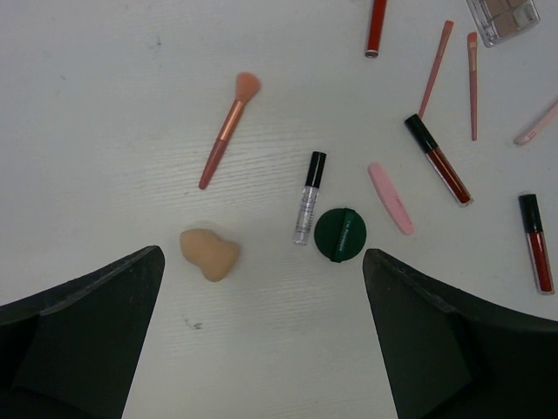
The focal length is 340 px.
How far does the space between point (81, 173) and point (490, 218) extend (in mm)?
404

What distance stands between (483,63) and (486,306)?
0.341 metres

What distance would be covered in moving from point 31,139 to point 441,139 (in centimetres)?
39.4

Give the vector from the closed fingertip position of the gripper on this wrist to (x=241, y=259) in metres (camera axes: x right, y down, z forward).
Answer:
(-0.028, 0.026, 0.182)

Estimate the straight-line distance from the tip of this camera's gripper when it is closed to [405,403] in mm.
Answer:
77

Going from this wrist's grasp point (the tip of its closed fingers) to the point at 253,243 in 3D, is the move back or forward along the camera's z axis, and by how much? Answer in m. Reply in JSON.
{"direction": "forward", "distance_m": 0.182}

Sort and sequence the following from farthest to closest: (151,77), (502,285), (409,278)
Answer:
(502,285) > (151,77) > (409,278)

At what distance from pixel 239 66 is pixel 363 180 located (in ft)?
0.528

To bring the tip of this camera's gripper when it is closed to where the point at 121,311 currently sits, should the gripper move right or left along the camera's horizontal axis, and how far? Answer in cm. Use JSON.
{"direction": "left", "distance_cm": 4.5}

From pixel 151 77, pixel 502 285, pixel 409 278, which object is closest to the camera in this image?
pixel 409 278

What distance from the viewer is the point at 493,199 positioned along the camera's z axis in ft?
1.116

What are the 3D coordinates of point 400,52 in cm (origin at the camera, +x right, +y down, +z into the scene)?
(12.2, -15.8, 32.9)

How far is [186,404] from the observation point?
1.102 ft

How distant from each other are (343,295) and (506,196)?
0.193 meters

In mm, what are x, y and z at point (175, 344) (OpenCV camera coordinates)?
(-98, 127, 332)

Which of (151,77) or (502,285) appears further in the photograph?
(502,285)

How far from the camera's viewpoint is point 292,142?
32.8cm

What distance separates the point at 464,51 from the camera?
332 millimetres

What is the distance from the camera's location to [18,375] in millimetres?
67

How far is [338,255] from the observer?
32.7 cm

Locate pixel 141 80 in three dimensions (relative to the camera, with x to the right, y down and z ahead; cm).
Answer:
(-12.6, -12.7, 31.9)

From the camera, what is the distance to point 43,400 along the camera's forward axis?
7.6 cm

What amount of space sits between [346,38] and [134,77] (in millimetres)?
205

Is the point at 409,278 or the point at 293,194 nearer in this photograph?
the point at 409,278

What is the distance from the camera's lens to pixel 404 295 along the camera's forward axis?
104 mm

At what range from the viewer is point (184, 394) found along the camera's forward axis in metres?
0.335

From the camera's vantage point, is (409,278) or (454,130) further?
(454,130)
